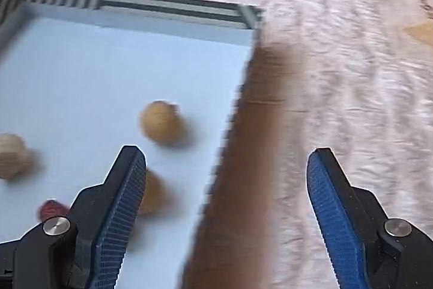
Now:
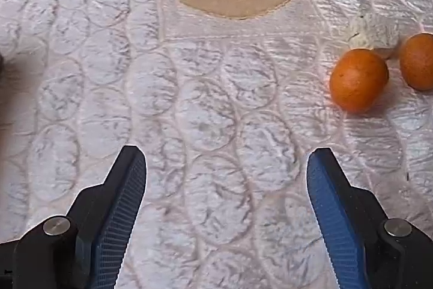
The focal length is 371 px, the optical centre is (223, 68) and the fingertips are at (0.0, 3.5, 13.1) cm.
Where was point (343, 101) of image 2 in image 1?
out of view
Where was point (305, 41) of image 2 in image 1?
out of view
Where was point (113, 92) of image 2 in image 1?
[367, 90]
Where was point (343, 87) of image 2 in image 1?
out of view
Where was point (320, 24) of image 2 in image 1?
out of view
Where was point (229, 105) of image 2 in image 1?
out of view
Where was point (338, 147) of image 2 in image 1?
out of view
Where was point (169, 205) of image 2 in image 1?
[420, 177]
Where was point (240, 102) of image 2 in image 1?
out of view
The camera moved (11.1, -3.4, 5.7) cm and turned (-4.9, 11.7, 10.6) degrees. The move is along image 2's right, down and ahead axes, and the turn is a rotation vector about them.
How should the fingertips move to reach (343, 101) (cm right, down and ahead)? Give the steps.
Same point in image 1: out of view, so can't triangulate
Estimated depth ≈ 18.1 cm
Right of the camera ≈ 6.1 cm
Down from the camera ≈ 1.7 cm
Offset = (right, down, depth) − fingertips = (6.1, 1.7, 18.1) − (0.0, 3.5, 13.1) = (6.1, -1.8, 5.0) cm
Would closing now pinch that exact spot? no
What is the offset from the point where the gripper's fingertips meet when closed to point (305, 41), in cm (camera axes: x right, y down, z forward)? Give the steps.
Same point in image 1: out of view, so can't triangulate
Estimated depth ≈ 22.6 cm
Right of the camera = (x − centre x) × depth / focal length = (305 − 223) × 22.6 / 371 = 5.0 cm
Down from the camera = (y − centre y) × depth / focal length = (41 − 68) × 22.6 / 371 = -1.6 cm
Offset = (right, down, depth) − fingertips = (5.0, -1.6, 22.6) − (0.0, 3.5, 13.1) = (5.0, -5.1, 9.5) cm
Would closing now pinch that exact spot? no
